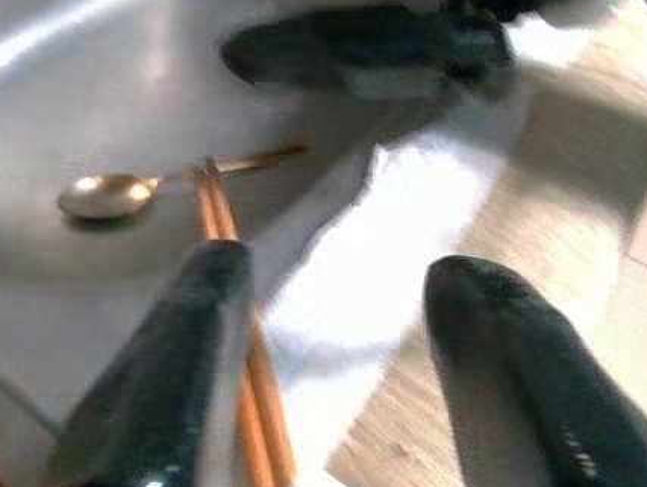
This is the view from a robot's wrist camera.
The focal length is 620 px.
[request] Depth of point <268, 150> from the viewer?
[reply] The camera is separated from point <268, 150> by 50.2 centimetres.
[request] Depth estimate for point <21, 18>, please.
[reply] The image puts point <21, 18> at a depth of 50.1 centimetres.
[request] What distance is point <140, 113> from the camera at?
[reply] The image puts point <140, 113> at a depth of 51.0 centimetres.
[request] Depth of point <117, 21> from the viewer?
[reply] The camera is separated from point <117, 21> by 55.8 centimetres.
[request] Point <197, 269> — depth?
[reply] From the lens, point <197, 269> is about 9.1 centimetres away.
[request] How far away from the viewer does point <379, 320> sit?
[reply] From the viewpoint of this photo, point <379, 320> is 21.2 centimetres away.
